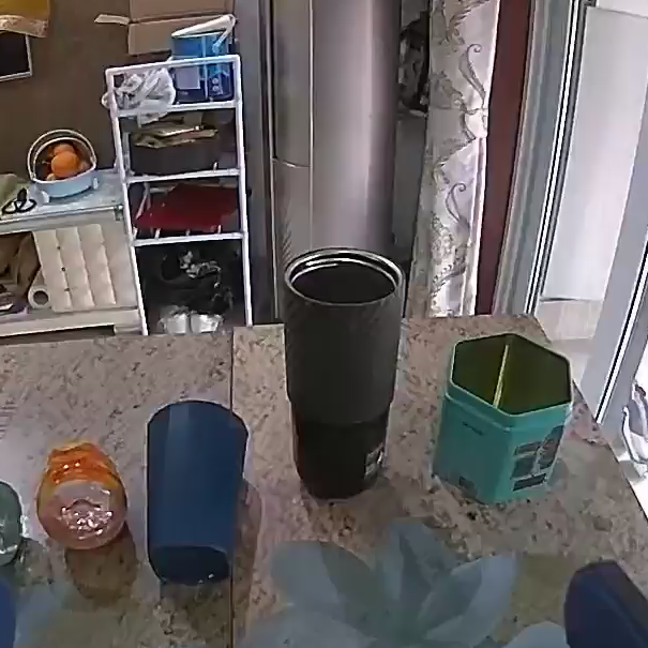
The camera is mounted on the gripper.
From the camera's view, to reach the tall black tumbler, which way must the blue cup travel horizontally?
right

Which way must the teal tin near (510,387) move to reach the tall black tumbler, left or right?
left

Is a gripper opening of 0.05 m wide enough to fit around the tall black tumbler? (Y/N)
N.

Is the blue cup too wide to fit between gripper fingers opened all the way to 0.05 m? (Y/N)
Y.

